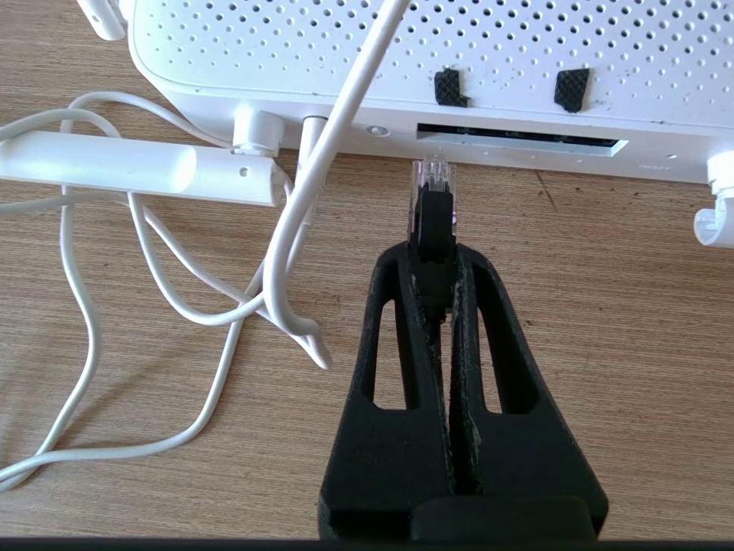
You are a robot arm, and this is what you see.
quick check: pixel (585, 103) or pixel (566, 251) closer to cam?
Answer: pixel (585, 103)
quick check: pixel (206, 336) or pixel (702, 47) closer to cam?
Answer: pixel (702, 47)
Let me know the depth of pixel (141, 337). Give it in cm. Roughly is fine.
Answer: 16 centimeters
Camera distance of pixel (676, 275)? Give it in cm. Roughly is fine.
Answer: 15 centimeters
